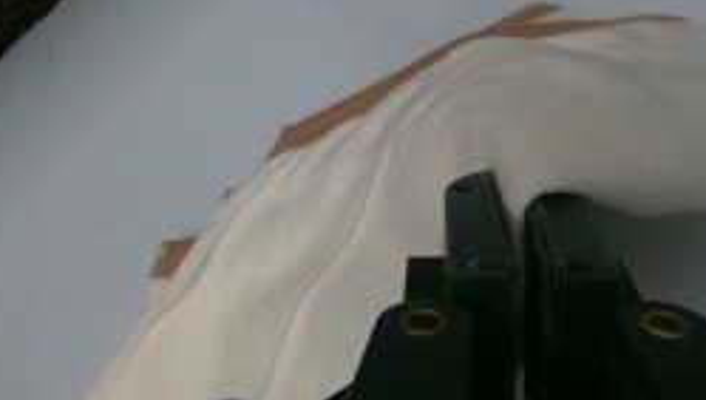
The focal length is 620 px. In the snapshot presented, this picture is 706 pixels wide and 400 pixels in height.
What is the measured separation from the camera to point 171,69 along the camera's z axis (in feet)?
0.830

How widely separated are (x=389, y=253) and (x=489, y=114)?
3.8 cm

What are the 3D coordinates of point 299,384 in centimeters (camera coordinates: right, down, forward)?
(-1.1, 3.9, 13.6)

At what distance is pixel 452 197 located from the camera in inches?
3.93

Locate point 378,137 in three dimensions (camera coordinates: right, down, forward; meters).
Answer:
(0.008, -0.018, 0.174)

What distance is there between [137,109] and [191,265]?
0.085 m

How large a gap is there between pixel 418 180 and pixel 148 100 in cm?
14.6

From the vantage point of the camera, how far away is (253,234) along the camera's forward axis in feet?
0.607

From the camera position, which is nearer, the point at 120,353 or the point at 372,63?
the point at 120,353

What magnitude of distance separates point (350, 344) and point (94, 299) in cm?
12.3

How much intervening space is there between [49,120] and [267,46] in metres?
0.094

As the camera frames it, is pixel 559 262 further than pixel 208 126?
No

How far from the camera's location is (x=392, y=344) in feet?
0.220

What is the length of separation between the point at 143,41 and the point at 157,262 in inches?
3.92

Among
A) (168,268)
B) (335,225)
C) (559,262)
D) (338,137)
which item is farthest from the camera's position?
(168,268)

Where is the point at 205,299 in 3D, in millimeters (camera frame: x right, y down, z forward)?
(-41, 28, 183)

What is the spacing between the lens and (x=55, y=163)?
25.3 cm

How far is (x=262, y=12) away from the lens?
25.0 cm

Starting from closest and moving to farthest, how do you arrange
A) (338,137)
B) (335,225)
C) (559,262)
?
(559,262)
(335,225)
(338,137)

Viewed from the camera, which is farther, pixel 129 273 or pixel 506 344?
pixel 129 273

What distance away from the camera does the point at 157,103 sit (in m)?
0.248

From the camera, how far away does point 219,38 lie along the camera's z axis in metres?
0.251

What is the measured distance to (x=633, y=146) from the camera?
0.115 m
